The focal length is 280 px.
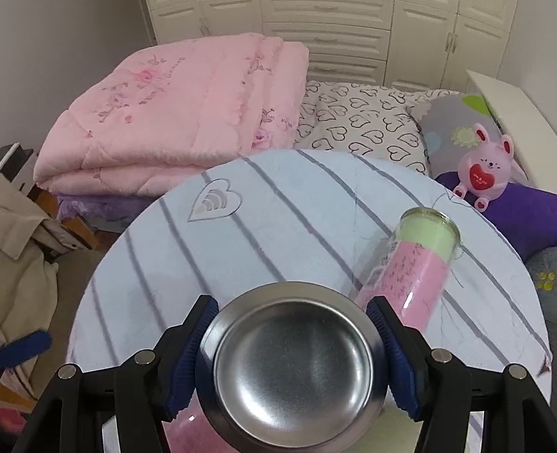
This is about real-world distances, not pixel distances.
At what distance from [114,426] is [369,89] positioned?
4.946ft

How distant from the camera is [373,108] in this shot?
1150 mm

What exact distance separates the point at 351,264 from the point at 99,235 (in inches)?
50.96

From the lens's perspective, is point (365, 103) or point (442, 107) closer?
point (442, 107)

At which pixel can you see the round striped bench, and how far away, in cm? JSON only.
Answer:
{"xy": [250, 236], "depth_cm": 30.7}

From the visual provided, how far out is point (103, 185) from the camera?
79.1cm

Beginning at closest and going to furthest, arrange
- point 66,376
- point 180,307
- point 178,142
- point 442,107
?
1. point 66,376
2. point 180,307
3. point 178,142
4. point 442,107

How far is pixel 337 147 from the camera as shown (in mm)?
1013

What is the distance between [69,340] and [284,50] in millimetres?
1309

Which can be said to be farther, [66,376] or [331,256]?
[331,256]

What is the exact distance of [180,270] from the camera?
289 mm

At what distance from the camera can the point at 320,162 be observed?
36.3cm

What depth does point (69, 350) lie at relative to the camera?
0.789ft

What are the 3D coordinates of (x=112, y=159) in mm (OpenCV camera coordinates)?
(-483, -195, 712)

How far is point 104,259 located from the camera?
0.306 metres

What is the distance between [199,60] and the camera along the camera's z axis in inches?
38.43

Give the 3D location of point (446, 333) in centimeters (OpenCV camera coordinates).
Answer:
(16.1, 10.3, 22.6)

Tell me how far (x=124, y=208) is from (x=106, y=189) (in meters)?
0.117
